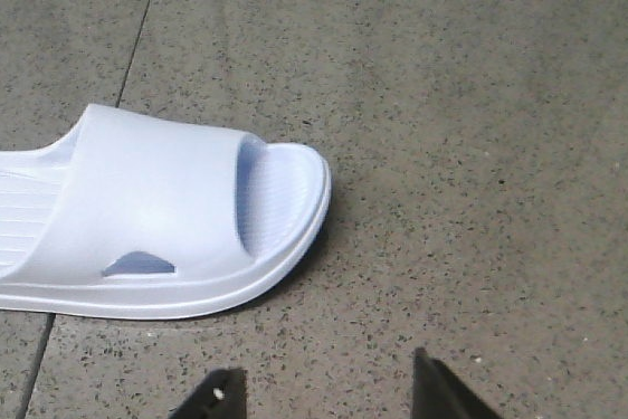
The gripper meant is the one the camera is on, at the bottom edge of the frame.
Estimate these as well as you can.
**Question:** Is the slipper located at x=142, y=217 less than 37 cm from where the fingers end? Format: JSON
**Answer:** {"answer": true}

